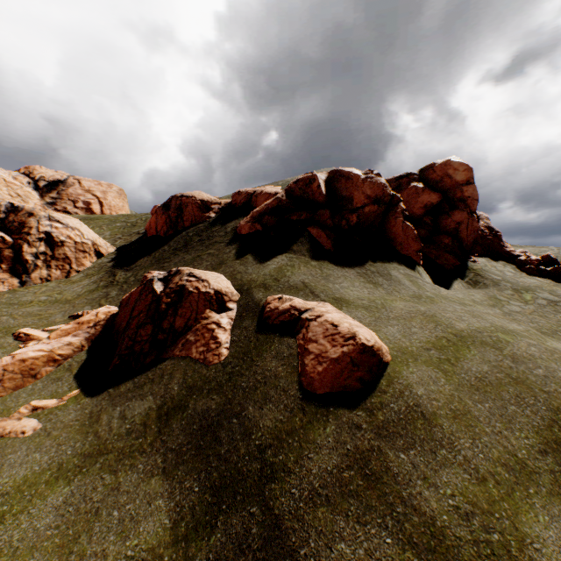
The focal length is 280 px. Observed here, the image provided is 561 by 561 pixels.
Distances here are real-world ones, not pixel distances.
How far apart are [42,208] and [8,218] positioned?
95.0 ft

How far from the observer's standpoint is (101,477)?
7312 mm

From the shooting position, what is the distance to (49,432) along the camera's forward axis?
8.61 metres

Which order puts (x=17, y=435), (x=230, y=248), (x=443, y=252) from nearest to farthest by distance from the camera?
(x=17, y=435)
(x=230, y=248)
(x=443, y=252)

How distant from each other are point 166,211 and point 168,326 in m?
15.6

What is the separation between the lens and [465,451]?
6512 millimetres

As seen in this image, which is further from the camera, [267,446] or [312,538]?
[267,446]

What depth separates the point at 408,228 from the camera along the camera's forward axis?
17.3 meters

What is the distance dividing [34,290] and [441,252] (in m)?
28.0

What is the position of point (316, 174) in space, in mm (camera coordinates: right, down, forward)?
(2223, -6455, 17141)

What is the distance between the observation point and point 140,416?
8.62 metres

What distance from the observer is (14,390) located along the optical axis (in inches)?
402

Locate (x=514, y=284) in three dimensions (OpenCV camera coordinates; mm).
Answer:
(15609, 263, 18672)

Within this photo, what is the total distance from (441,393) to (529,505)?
8.43 ft

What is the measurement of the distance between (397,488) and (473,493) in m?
1.62

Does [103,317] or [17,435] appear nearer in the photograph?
[17,435]

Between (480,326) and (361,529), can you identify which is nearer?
(361,529)

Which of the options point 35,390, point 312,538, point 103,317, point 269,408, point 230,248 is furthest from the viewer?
point 230,248

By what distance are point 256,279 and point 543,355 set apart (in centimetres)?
1117

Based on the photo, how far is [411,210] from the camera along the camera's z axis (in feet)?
76.3

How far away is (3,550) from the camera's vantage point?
6008 mm

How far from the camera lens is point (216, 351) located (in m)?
9.94

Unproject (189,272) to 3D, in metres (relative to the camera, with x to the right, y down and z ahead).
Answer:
(-4.02, -0.37, 12.44)
